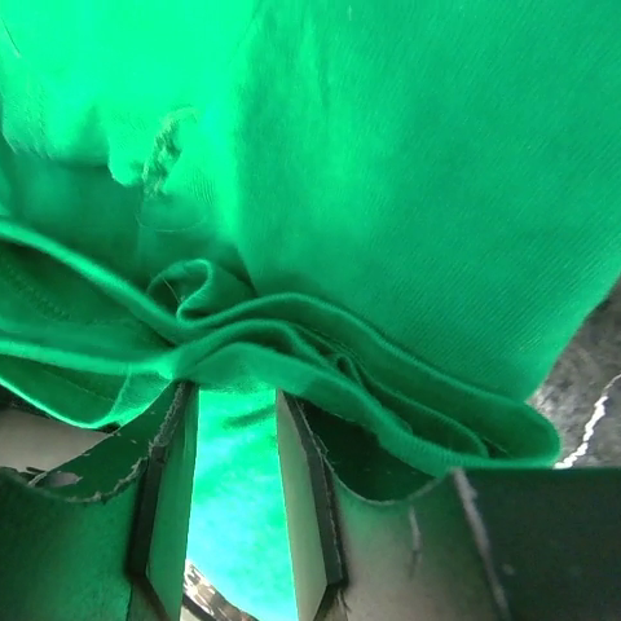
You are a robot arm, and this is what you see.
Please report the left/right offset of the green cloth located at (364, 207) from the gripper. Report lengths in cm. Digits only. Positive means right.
2.3
